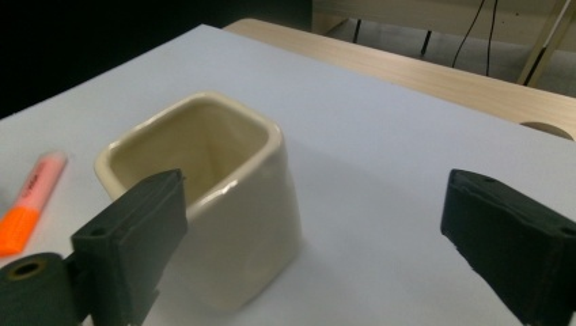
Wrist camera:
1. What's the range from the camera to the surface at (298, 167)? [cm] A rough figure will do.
27
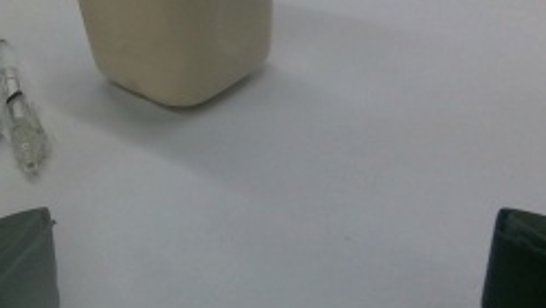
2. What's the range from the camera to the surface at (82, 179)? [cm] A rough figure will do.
20
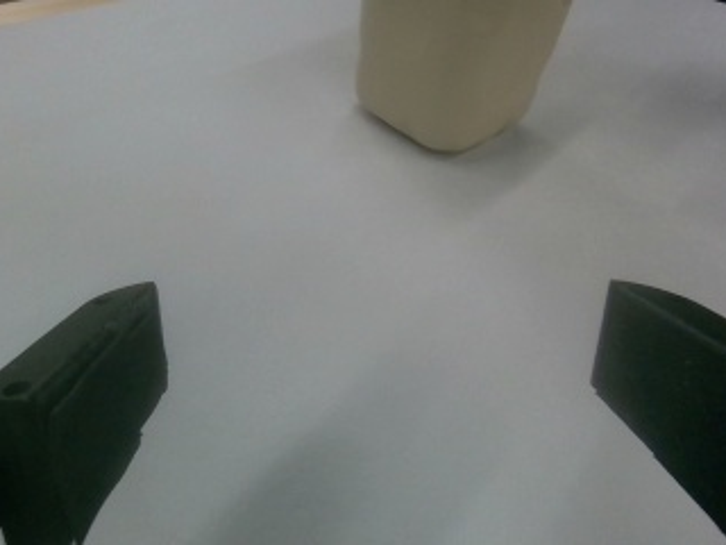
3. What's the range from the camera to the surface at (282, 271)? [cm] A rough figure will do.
20
